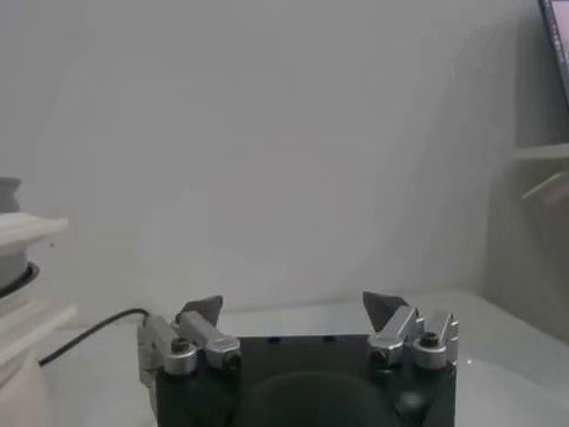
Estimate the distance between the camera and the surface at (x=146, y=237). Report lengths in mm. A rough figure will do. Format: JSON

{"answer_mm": 582}

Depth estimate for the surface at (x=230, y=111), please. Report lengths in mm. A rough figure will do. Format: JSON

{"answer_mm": 577}

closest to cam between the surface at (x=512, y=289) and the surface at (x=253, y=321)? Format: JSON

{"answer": "surface at (x=253, y=321)"}

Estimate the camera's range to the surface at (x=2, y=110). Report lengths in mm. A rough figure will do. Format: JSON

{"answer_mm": 531}

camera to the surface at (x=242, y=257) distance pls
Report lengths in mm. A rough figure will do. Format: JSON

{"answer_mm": 607}

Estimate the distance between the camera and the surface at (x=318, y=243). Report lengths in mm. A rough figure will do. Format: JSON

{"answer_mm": 623}

